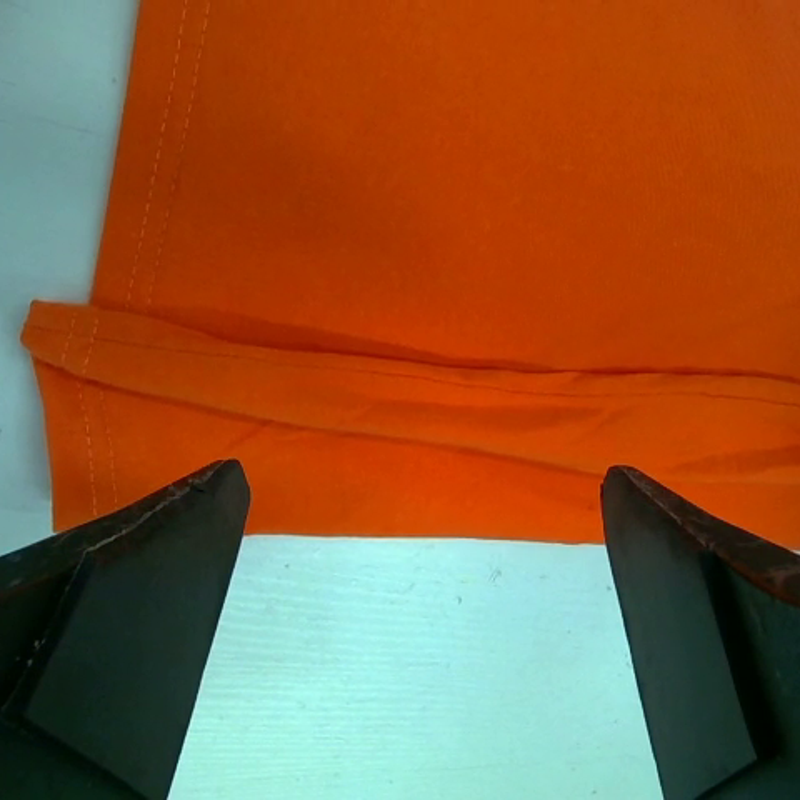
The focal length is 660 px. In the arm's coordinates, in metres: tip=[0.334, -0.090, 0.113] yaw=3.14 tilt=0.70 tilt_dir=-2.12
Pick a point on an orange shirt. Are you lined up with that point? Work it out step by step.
Orange shirt: pixel (444, 259)
Where the gripper would land, going straight down: (327, 384)
Offset right in the picture ≈ 0.046 m
Offset up in the picture ≈ 0.041 m
Picture right, in the arm's axes = (cos(yaw), sin(yaw)) = (cos(3.14), sin(3.14)) = (-1.000, 0.002)
Picture up, in the arm's axes = (-sin(yaw), cos(yaw)) = (-0.002, -1.000)
Move = offset right · picture right + offset up · picture up = 0.046 · (-1.000, 0.002) + 0.041 · (-0.002, -1.000) = (-0.046, -0.041) m
New position = tip + move = (0.334, -0.090) + (-0.046, -0.041) = (0.288, -0.131) m
Distance to move = √((-0.046)² + (-0.041)²) = 0.062 m
Lined up (within 0.02 m)? 0.062 ≥ 0.02, so no
